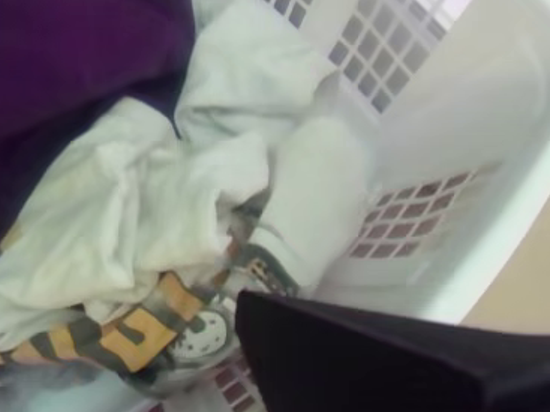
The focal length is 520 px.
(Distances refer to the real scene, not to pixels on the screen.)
Any idea how far pixel (108, 81) is from pixel (381, 244)? Reply in plain English. 23.6 cm
I wonder if pixel (9, 15) is further away from the camera than pixel (108, 81). No.
Find the distance between pixel (251, 164) and the camera. Reply in plain English. Estimated at 37.0 cm.
How far into the scene is pixel (272, 378), counting from the camera? Reply in plain English. Around 10.0 cm.
How far off is pixel (381, 244) from whoever took this picture? Reply in plain English. Maybe 38.4 cm.
Judging from the image, how far is pixel (418, 90) from pixel (272, 378)? Reply in plain English. Estimated: 39.0 cm.
distance from camera to pixel (418, 90)? Reply in plain English. Close to 44.3 cm.
